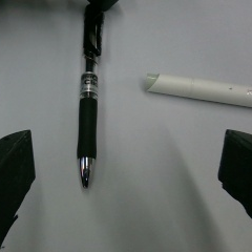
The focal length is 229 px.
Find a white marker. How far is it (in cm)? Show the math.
Position in the image: (241, 94)
Opposite edges: (235, 105), (238, 85)
Apparent size = √((238 - 235)² + (105 - 85)²) = 20 px
Actual size ≈ 1.2 cm
Depth = focal length · actual size / apparent size = 229 · 1.2 / 20 = 13.7 cm
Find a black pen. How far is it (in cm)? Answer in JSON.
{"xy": [87, 117], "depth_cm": 14.3}
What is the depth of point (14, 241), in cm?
12.1
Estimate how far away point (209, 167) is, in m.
0.132
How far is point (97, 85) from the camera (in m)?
0.157
